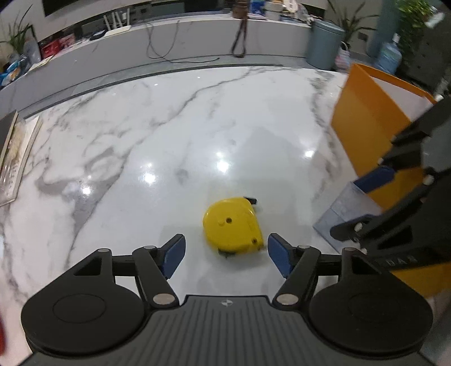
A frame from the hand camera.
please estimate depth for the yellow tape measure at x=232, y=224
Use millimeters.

Close to 185mm.

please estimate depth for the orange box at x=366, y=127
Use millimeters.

Close to 216mm.

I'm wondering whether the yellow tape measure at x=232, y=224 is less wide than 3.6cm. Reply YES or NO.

NO

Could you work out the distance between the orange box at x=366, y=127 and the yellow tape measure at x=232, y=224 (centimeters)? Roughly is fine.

My estimate is 21cm.

